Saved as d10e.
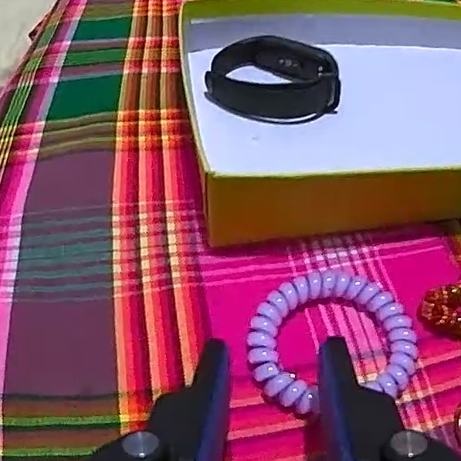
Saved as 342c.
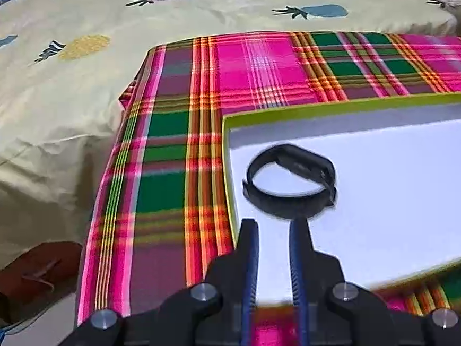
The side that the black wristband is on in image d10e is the right.
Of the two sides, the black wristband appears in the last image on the right.
